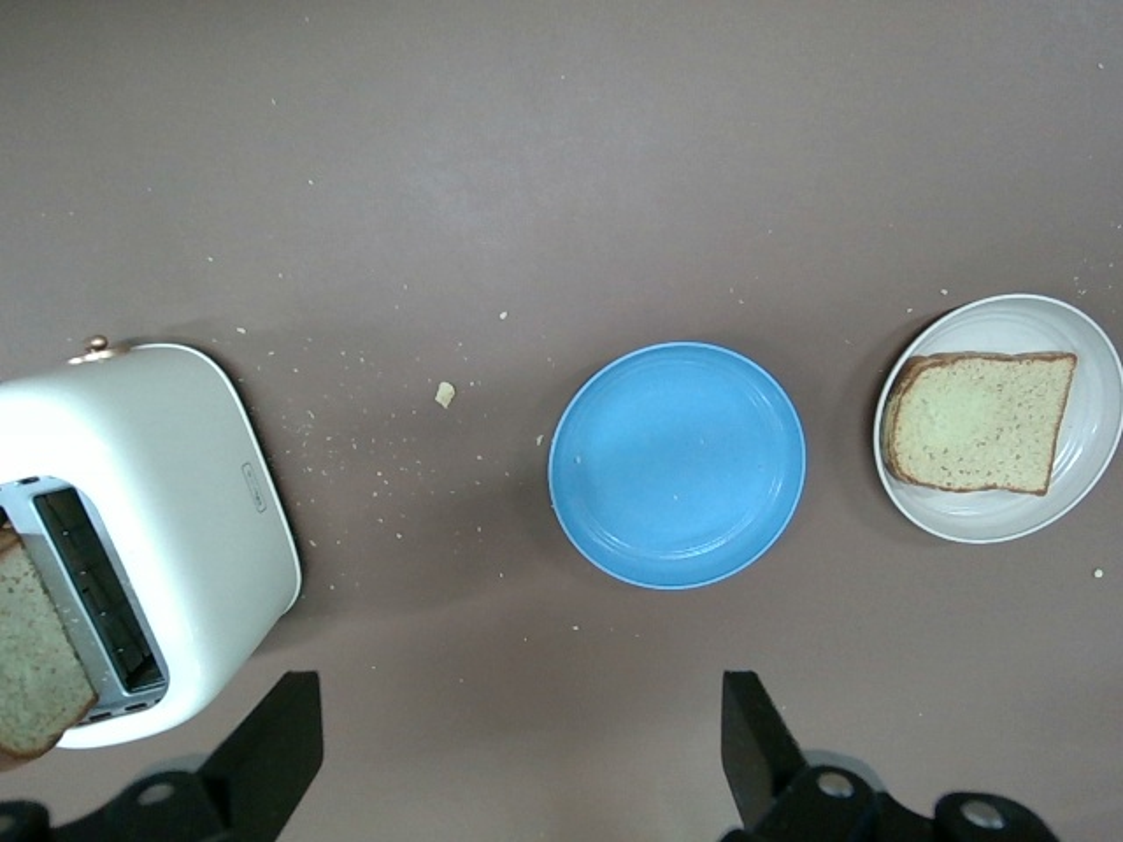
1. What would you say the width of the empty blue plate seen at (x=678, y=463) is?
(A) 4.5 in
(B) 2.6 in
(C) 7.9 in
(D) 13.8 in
(C)
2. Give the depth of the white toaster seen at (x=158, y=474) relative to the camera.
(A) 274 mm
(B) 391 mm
(B)
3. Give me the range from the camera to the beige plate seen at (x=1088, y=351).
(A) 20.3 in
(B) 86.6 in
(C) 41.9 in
(A)
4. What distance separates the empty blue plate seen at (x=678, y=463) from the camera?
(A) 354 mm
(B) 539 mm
(B)
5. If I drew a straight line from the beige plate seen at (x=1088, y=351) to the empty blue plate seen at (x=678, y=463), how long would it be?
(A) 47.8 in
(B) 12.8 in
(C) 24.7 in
(B)
